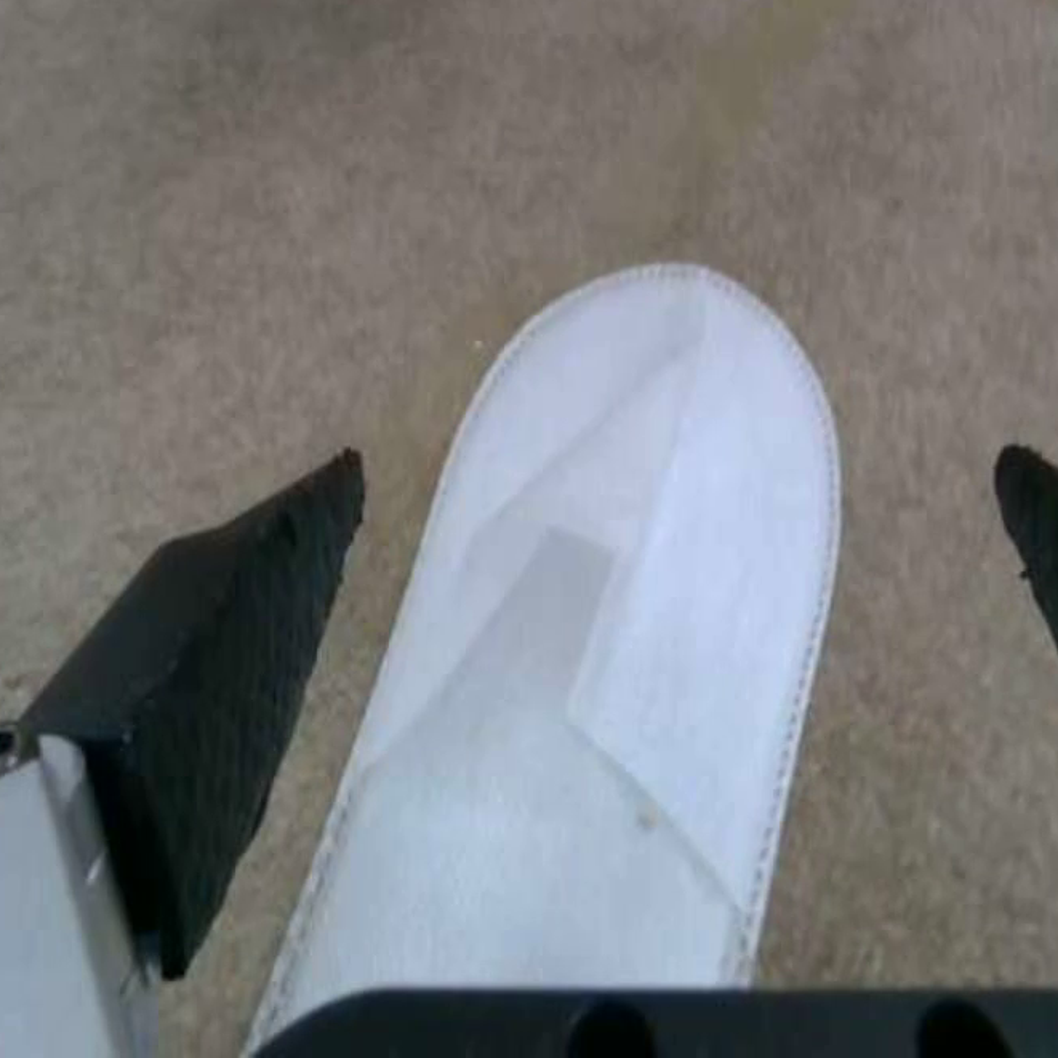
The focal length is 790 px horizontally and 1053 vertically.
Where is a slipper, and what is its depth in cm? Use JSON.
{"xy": [557, 812], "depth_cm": 16.9}
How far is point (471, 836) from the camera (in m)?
0.166
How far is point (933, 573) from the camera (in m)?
0.212
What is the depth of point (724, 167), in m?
0.321
